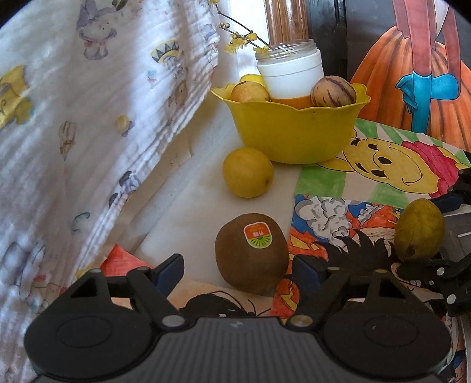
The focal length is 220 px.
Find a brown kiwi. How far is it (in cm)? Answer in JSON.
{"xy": [252, 254], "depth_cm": 14.3}
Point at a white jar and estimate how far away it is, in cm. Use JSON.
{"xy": [290, 69], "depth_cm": 20.1}
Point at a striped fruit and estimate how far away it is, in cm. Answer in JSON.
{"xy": [332, 91], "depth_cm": 18.5}
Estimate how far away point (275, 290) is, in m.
0.16
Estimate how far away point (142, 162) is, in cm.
17.1
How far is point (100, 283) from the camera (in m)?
0.08
